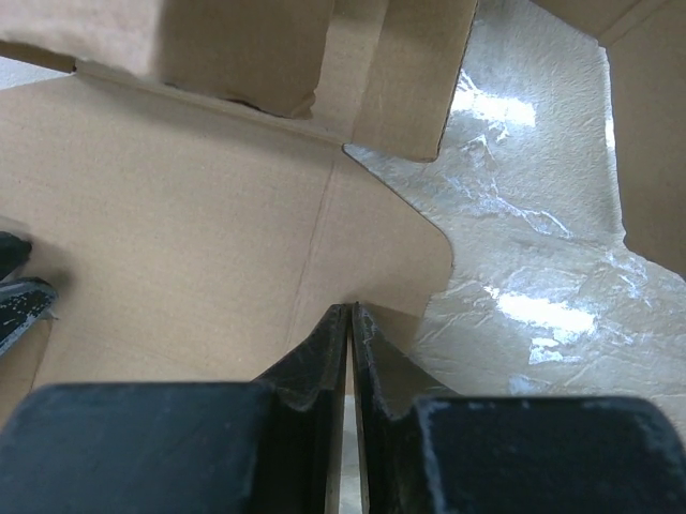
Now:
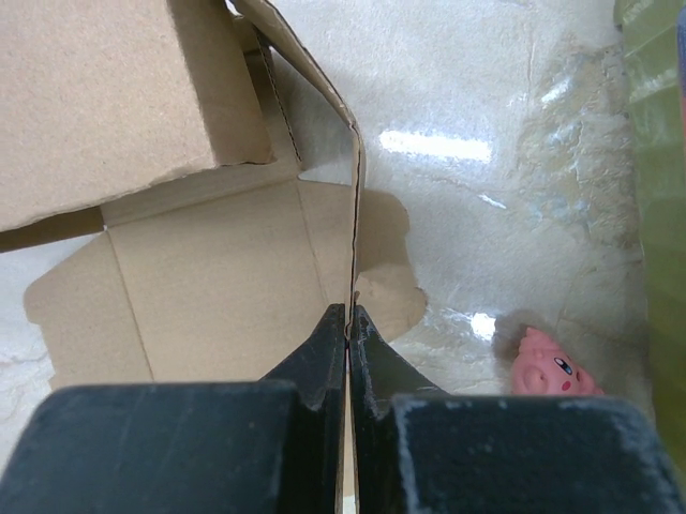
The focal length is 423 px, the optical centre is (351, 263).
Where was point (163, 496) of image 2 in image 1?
on the gripper
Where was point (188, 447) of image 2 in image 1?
on the gripper
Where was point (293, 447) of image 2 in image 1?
on the gripper
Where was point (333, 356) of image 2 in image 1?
on the gripper
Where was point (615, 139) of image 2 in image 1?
out of view
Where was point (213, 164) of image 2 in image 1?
moved
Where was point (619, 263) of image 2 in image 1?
out of view
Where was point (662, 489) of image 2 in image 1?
on the gripper
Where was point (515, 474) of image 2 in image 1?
on the gripper
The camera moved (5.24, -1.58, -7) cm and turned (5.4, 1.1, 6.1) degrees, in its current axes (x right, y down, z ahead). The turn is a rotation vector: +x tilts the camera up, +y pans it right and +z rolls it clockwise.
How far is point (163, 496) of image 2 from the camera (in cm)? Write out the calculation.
In image 1: it moves with the camera, so can't triangulate
Estimated depth ≈ 2.9 cm
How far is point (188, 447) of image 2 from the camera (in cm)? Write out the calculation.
In image 1: it moves with the camera, so can't triangulate
Estimated depth ≈ 3.1 cm
